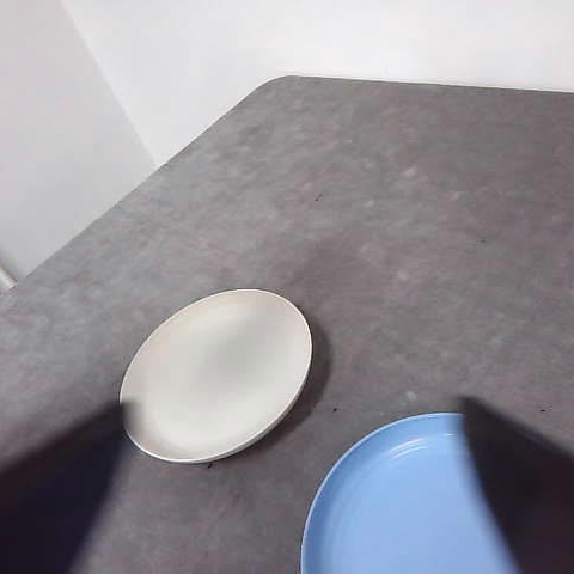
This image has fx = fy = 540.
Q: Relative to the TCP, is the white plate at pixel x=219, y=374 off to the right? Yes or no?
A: No
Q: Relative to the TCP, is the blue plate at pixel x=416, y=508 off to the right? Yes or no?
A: Yes
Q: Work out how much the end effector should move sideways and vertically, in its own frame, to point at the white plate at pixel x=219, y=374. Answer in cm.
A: Left by 7.6 cm, down by 21.1 cm
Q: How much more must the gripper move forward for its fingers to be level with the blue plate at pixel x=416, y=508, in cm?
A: 20.2 cm
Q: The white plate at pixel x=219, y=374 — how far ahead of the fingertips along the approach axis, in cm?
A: 37.4 cm
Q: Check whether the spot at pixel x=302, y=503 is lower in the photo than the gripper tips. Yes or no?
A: Yes
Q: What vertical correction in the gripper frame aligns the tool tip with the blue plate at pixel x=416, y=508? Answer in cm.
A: Down by 22.0 cm
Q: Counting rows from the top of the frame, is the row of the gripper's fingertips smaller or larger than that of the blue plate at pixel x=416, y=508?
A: Smaller
